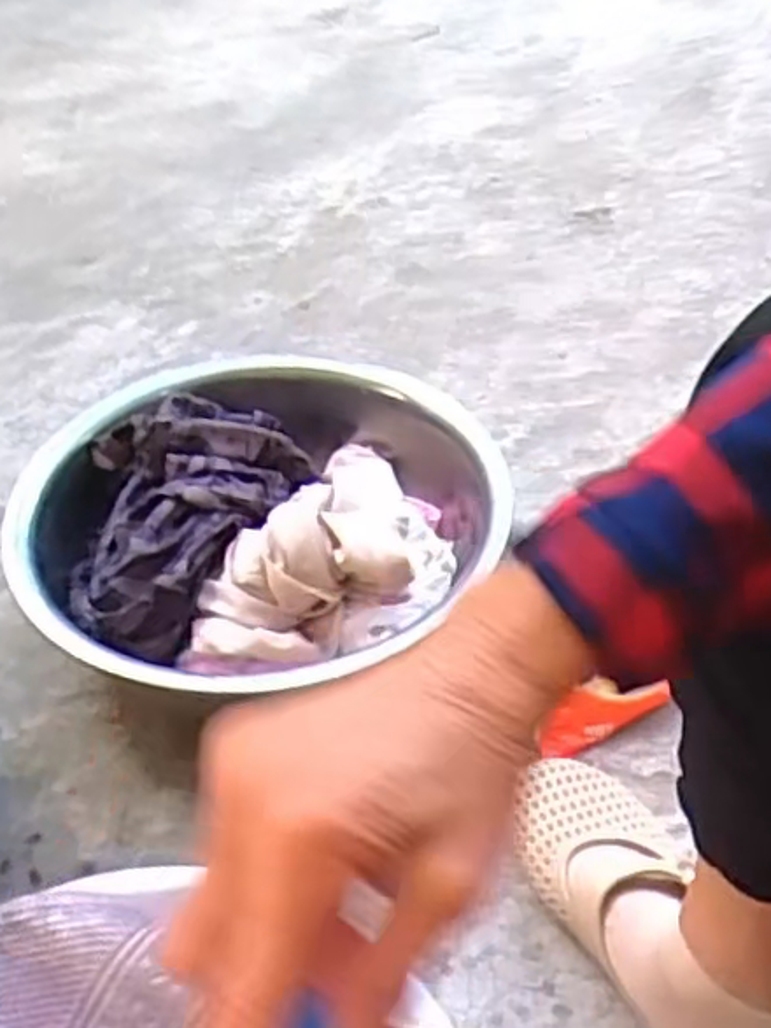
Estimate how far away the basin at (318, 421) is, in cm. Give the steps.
Edges: (0, 525), (513, 525)
True span ~ 40.6 cm
Span in pixels = 513 - 0 = 513 px
Focal length ~ 1090 px
Distance = focal length * true span / span in pixels = 1090 * 40.6 / 513 = 86.3 cm
